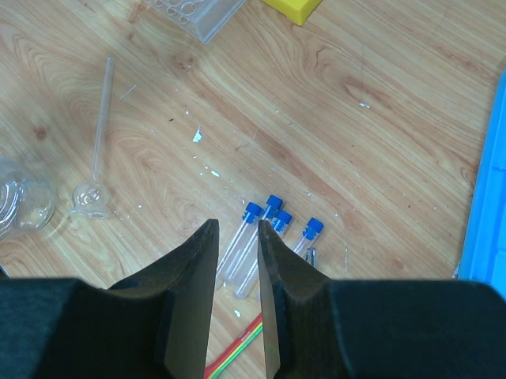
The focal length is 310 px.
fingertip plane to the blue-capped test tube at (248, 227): 7 cm
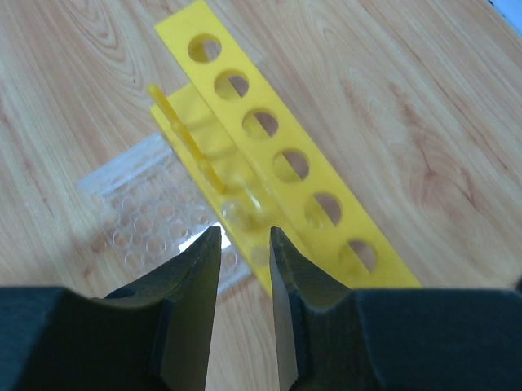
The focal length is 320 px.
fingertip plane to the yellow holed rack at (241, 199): 8 cm
